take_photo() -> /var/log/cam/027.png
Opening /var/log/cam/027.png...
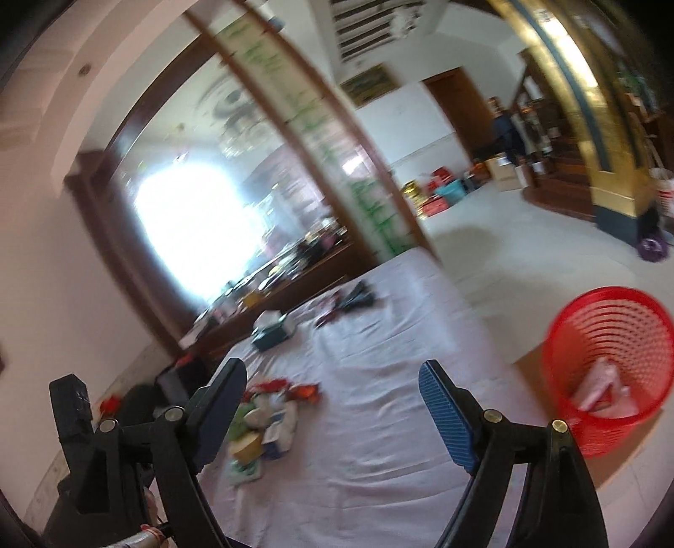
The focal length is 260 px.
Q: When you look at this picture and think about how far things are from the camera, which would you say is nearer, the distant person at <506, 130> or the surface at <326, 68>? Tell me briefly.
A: The distant person at <506, 130>, by the look of it.
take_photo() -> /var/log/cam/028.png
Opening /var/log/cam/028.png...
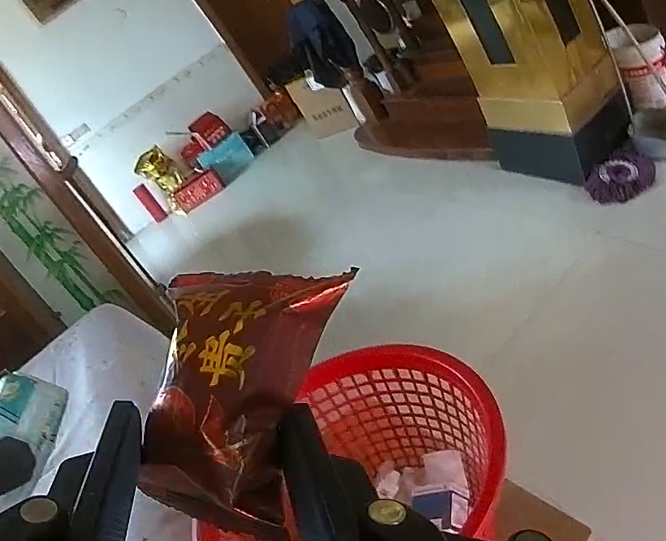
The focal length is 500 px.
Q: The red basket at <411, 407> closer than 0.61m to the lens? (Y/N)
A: Y
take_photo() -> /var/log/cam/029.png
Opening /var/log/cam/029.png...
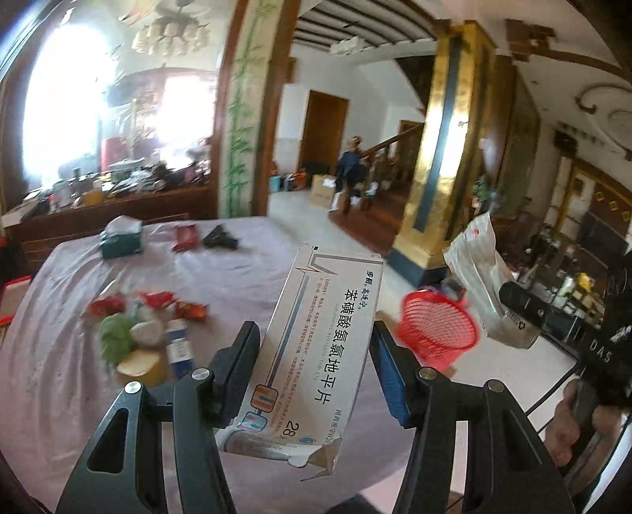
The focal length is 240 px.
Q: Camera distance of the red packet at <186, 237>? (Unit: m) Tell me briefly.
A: The red packet at <186, 237> sits about 0.68m away.
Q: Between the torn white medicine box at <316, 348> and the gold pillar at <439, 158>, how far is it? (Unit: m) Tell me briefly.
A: About 2.11m.
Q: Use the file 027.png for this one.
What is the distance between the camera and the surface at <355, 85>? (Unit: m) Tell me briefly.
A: Around 3.41m.
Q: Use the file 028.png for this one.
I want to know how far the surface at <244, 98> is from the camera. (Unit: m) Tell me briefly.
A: It's about 4.59m away.
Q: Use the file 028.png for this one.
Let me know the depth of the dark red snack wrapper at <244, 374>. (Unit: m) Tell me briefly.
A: 0.10m, roughly.
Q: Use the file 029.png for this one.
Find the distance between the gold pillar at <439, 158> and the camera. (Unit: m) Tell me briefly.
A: Roughly 1.70m.
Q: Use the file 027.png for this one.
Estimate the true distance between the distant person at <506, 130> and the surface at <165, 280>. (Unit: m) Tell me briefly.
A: It comes to 3.30m.
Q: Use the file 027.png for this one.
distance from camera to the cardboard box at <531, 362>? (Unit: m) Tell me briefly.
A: It's about 0.27m away.
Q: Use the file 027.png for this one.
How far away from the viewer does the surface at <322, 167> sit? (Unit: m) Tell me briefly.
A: Looks like 1.06m.
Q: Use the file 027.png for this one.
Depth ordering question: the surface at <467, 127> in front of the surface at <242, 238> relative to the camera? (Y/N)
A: N
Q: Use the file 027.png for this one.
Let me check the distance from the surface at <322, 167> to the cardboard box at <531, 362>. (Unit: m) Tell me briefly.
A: I'd say 1.07m.
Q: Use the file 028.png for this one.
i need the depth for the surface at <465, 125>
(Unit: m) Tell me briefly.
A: It's about 2.35m away.
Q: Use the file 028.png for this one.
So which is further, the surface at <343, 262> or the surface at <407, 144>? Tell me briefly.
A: The surface at <407, 144> is further.
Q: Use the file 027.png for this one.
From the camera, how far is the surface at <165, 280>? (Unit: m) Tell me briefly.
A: I'd estimate 1.50m.
